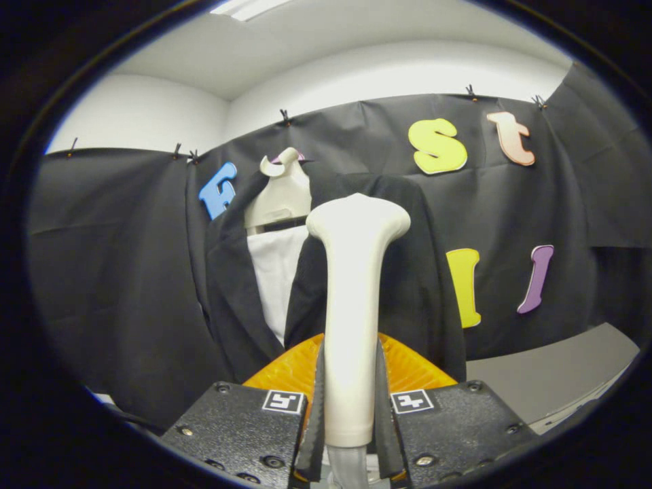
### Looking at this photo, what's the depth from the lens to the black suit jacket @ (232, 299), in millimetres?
It's about 307 mm away.

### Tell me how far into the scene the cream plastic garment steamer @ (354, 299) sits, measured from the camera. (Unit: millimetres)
About 124 mm from the camera.

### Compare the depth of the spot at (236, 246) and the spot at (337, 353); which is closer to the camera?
The spot at (337, 353) is nearer the lens.

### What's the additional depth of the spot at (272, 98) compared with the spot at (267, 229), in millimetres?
The spot at (272, 98) is 798 mm farther back.

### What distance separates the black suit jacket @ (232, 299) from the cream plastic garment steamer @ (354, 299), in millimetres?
Around 252 mm.

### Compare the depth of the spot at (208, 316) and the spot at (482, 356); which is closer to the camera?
Looks like the spot at (482, 356).

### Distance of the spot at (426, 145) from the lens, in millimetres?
Maybe 638 mm.

